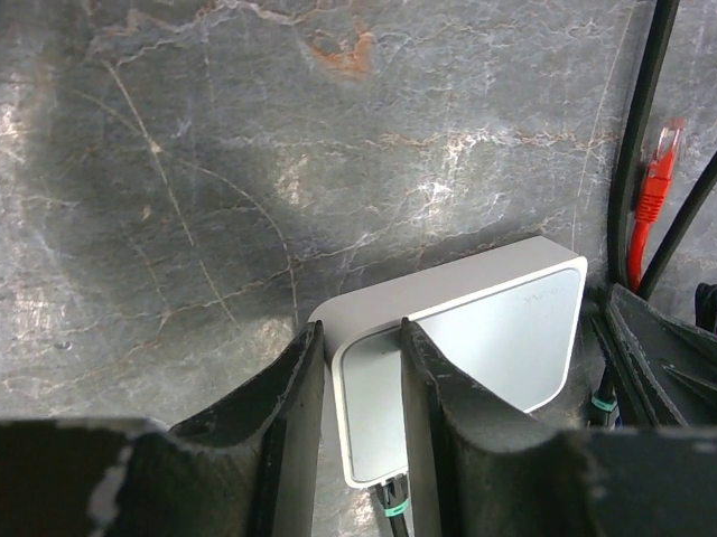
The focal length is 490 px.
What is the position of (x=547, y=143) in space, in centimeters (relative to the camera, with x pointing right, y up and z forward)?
(6.8, 4.5, 17.3)

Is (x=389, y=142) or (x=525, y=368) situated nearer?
(x=389, y=142)

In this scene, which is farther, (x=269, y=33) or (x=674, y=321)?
(x=674, y=321)

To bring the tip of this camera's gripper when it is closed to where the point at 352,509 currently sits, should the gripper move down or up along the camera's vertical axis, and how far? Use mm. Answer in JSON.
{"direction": "down", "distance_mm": 88}

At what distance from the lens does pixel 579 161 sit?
0.604 feet

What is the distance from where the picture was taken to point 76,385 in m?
0.135

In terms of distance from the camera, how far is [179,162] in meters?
0.123

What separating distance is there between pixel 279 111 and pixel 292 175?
1.8cm

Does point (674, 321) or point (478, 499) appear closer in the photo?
point (478, 499)

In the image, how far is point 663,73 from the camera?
0.184 meters

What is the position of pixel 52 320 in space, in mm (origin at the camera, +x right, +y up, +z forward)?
(-79, -13, 125)

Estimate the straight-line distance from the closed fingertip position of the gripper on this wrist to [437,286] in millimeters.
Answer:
30

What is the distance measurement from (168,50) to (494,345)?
0.440 feet

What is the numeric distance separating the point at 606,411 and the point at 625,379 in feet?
0.219

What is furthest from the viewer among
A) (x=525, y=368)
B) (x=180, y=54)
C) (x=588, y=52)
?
(x=525, y=368)

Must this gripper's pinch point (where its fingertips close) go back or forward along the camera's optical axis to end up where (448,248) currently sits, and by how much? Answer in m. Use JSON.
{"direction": "forward", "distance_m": 0.025}

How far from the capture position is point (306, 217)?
0.144 metres

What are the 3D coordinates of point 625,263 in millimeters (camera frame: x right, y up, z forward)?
(123, 2, 219)

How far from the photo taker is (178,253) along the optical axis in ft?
0.434

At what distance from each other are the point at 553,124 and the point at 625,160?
42 mm

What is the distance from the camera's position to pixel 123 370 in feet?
0.458

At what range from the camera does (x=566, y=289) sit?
0.176 meters

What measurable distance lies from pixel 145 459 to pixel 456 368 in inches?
3.06

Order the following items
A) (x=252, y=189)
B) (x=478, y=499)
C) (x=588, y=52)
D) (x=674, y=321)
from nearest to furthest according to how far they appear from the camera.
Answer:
(x=478, y=499) < (x=252, y=189) < (x=588, y=52) < (x=674, y=321)

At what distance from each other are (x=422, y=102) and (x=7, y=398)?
14.1cm

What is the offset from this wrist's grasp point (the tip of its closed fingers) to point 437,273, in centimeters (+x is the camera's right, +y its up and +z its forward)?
(2.6, 1.7, 1.9)

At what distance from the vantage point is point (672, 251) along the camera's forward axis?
218 mm
